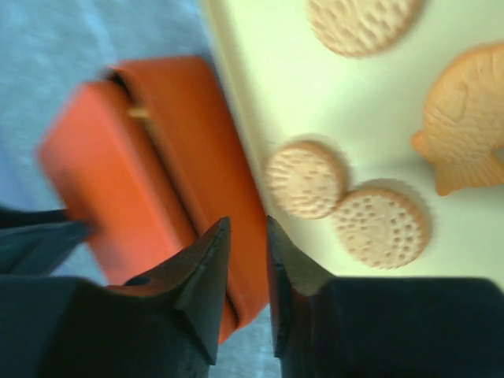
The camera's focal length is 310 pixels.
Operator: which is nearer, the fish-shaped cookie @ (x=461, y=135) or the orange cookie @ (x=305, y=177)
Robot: the fish-shaped cookie
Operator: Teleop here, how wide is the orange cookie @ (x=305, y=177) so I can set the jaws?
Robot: about 1.9 inches
